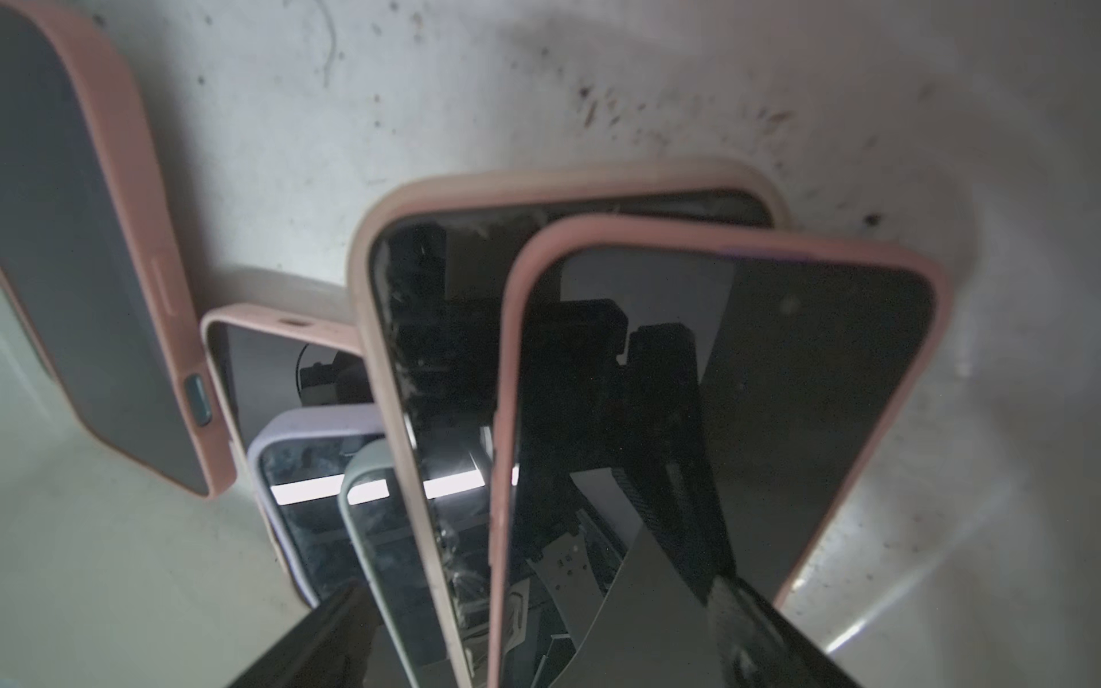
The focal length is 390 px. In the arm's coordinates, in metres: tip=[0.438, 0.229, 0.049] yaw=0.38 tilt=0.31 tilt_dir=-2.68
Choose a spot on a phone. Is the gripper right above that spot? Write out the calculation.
Phone: at (93, 282)
Where the gripper would land: (577, 484)
Gap right in the picture ≈ -0.152 m
Gap up in the picture ≈ 0.053 m
Picture right, in the arm's axes = (cos(yaw), sin(yaw)) = (cos(0.38), sin(0.38)) = (0.929, 0.371)
Picture up, in the arm's axes = (-sin(yaw), cos(yaw)) = (-0.371, 0.929)
Move = gap right * picture right + gap up * picture up = -0.152 * (0.929, 0.371) + 0.053 * (-0.371, 0.929) = (-0.161, -0.007) m
New position = tip + move = (0.438, 0.229) + (-0.161, -0.007) = (0.277, 0.222) m
Length of the move = sqrt((-0.161)^2 + (-0.007)^2) = 0.161 m
Lined up (within 0.02 m)? 0.161 >= 0.02, so no
